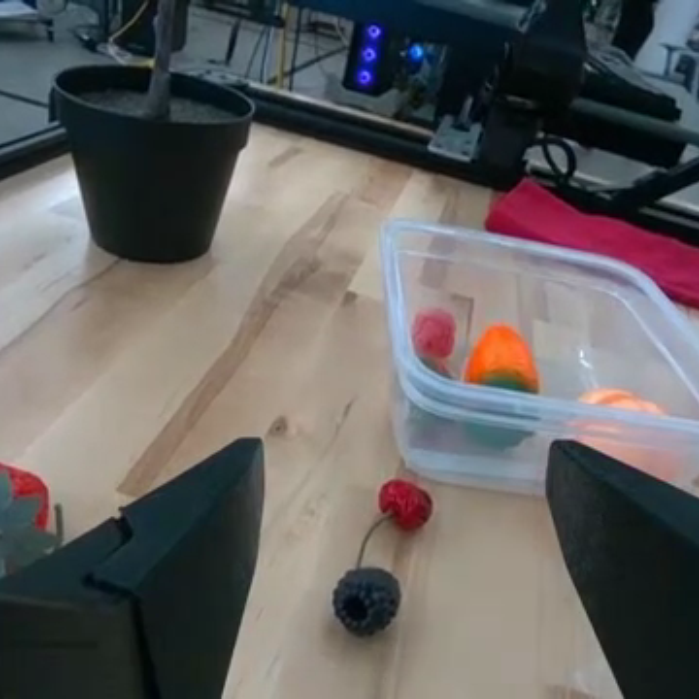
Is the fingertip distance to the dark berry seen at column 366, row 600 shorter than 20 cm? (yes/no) yes
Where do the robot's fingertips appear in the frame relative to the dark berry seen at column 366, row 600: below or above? above
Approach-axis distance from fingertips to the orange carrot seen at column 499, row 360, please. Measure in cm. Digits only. 22.3
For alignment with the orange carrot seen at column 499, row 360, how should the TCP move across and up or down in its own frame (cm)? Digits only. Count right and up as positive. 6.9, -6.2
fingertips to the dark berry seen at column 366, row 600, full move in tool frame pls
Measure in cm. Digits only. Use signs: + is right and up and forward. -0.5, -10.3, 8.4
